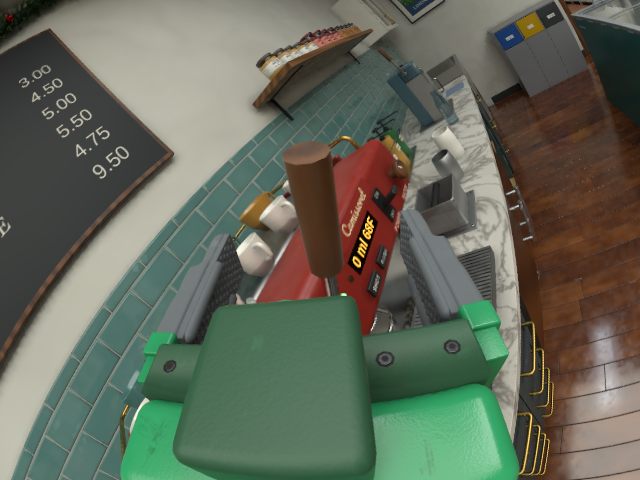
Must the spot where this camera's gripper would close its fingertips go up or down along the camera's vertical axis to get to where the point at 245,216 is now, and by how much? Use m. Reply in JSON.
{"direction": "up", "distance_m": 0.055}

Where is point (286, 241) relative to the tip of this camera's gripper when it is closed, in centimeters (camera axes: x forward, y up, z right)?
(33.8, -0.1, -5.8)

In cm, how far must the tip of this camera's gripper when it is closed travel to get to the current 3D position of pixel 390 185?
39.0

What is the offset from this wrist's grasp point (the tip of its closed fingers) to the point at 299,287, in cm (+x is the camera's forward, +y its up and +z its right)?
(16.4, -5.4, -2.2)

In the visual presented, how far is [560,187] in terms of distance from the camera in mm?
1490

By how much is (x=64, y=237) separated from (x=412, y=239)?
29.58 inches

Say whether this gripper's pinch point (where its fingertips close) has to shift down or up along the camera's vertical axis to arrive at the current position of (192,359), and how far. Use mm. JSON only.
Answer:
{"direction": "down", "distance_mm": 33}

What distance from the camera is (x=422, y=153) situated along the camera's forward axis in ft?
4.649

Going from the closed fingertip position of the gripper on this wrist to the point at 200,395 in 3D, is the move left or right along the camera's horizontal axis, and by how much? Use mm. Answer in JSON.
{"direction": "left", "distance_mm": 18}

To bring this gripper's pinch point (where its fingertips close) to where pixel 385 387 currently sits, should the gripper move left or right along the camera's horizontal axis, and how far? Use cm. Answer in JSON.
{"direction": "right", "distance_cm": 1.7}

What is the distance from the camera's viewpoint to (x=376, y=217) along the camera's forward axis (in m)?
0.444

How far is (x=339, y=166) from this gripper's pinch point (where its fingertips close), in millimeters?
454

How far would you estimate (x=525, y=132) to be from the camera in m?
2.154

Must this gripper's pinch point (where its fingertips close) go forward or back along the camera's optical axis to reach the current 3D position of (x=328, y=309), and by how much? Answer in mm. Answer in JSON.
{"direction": "back", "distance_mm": 106}

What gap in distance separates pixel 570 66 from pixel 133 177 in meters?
4.049

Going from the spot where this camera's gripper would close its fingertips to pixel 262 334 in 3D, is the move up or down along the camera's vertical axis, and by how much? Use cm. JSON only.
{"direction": "down", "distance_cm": 1.6}

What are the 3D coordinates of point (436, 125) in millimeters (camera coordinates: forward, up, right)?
(1535, 707, 719)

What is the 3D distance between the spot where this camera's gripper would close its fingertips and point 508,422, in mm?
514

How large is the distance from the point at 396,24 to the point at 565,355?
346.8cm

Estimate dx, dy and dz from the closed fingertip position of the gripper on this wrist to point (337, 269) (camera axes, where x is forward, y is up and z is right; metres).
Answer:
(0.053, -0.021, 0.015)
